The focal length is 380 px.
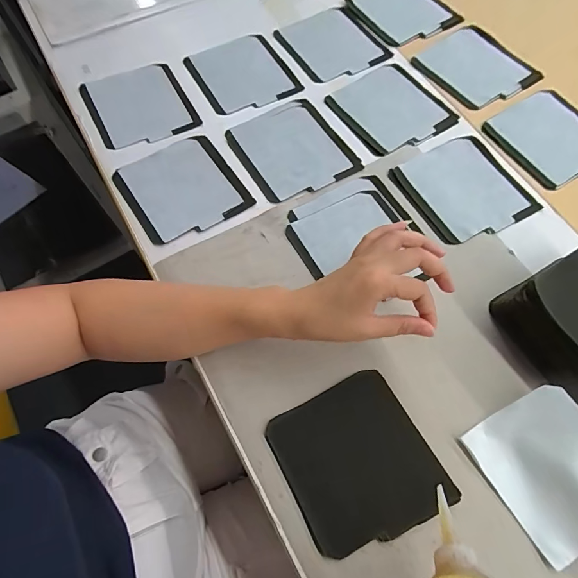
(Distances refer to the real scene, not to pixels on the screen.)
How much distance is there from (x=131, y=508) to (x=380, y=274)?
13.65 inches

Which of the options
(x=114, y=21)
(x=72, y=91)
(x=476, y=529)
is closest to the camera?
(x=476, y=529)

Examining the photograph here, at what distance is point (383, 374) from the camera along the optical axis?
387mm

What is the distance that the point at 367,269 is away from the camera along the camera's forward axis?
330 millimetres

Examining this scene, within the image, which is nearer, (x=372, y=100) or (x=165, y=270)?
(x=165, y=270)

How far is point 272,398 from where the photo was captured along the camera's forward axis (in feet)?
1.236

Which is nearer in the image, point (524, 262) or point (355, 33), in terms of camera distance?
point (524, 262)

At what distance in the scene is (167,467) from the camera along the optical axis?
0.454m

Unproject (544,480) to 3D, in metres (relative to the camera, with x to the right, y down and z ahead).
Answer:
(0.228, 0.172, 0.339)

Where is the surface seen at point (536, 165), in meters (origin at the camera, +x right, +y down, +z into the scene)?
(0.313, -0.156, 0.499)

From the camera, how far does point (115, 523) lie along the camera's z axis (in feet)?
1.264

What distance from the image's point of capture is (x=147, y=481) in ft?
1.360

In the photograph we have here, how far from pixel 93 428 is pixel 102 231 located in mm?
863

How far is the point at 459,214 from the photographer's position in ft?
1.525

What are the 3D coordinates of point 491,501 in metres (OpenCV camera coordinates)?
(0.184, 0.194, 0.342)

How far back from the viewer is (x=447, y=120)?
52.6cm

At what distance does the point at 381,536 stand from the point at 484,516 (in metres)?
0.095

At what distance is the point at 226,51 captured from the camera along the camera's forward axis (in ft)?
1.901

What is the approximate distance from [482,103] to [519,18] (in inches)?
7.81

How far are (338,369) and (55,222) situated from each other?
103.6cm

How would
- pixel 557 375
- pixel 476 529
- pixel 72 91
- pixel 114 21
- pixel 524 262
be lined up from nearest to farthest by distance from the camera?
pixel 476 529
pixel 557 375
pixel 524 262
pixel 72 91
pixel 114 21

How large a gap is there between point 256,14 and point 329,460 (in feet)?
2.072

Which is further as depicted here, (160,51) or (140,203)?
(160,51)
